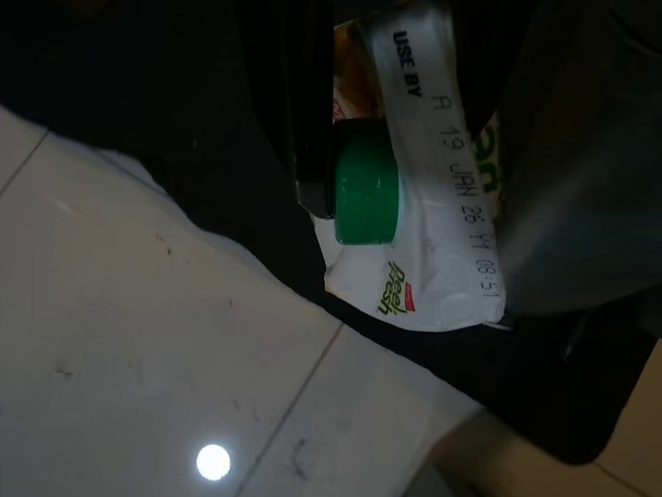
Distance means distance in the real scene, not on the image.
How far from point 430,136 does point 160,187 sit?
1.627 ft

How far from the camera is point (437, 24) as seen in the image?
6.5cm

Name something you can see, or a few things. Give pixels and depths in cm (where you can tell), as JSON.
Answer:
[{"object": "white carton", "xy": [444, 219]}, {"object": "green screw cap", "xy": [367, 193], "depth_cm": 8.5}]

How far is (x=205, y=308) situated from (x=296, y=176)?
0.466 m

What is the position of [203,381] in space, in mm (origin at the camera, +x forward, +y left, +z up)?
(528, 154, -161)

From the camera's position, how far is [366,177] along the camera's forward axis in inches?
3.24

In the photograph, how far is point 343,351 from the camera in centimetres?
55.0

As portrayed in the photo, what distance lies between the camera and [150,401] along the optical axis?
1.711ft

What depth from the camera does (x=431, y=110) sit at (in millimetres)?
71

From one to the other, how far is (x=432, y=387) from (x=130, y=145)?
0.475 metres

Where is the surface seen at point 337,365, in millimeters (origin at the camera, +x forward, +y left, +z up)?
(550, -8, -147)

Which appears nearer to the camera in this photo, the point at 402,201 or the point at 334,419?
the point at 402,201

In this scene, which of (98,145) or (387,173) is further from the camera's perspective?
(98,145)

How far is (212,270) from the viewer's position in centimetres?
51.8

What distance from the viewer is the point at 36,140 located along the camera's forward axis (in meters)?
0.514

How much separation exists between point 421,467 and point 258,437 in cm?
20.4

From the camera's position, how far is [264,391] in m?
0.541

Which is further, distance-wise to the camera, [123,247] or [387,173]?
[123,247]
